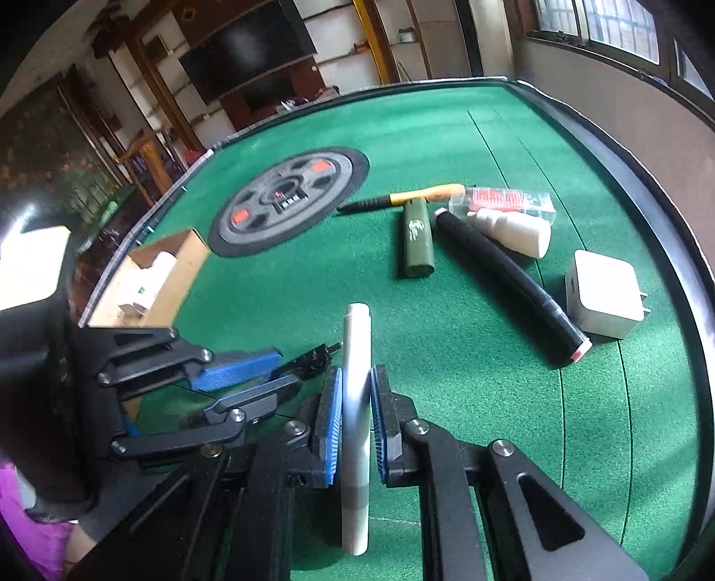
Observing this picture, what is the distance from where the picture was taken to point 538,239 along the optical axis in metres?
0.142

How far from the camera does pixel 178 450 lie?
84mm

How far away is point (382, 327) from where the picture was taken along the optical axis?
0.172 metres

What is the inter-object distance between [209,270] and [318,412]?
0.251m

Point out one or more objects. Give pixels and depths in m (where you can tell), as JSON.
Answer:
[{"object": "painted mural", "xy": [48, 151]}, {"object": "white stick", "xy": [356, 402], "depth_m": 0.111}, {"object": "green-felt counter", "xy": [312, 286], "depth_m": 0.210}, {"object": "wall-mounted dark TV screen", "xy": [250, 48]}, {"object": "round control dial", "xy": [291, 201], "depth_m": 0.303}]

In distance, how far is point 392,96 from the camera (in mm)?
490

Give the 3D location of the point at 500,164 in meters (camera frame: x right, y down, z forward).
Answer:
(0.154, -0.146, 0.237)

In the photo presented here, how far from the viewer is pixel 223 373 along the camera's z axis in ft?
0.448

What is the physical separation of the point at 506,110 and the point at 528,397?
1.473ft

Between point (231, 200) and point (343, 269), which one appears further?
point (231, 200)

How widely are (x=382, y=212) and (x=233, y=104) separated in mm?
2876

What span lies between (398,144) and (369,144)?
0.046 m

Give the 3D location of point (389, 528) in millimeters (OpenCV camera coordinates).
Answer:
(17, 113, 101)

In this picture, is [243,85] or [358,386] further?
[243,85]

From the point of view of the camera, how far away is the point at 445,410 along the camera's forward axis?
131 mm

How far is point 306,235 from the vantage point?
0.252 m

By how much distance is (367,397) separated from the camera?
0.371 feet

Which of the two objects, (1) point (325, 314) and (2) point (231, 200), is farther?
(2) point (231, 200)
